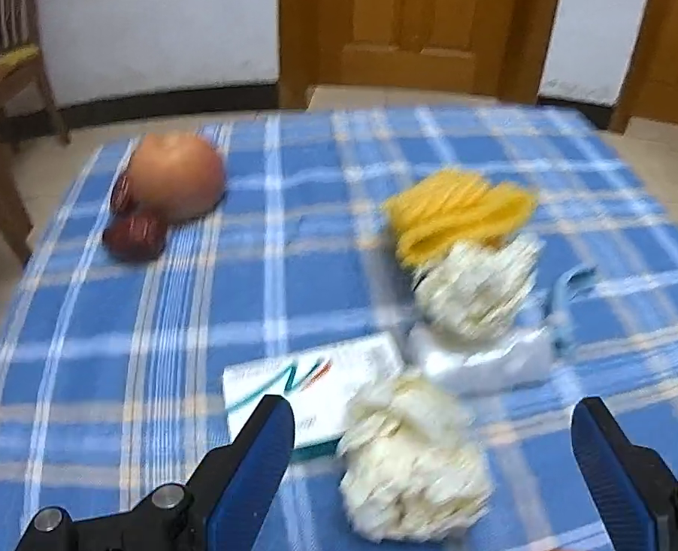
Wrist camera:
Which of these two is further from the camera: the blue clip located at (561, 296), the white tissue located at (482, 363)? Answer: The blue clip, I'd say.
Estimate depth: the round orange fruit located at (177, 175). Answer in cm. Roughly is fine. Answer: 31 cm.
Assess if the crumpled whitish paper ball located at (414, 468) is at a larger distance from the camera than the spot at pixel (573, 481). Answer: No
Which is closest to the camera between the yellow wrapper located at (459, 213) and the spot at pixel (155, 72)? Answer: The yellow wrapper located at (459, 213) is closer to the camera.
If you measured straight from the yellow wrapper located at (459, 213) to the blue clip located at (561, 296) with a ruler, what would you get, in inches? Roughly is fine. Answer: 3 in or so.
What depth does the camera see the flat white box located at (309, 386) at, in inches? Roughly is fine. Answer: Roughly 9 in.
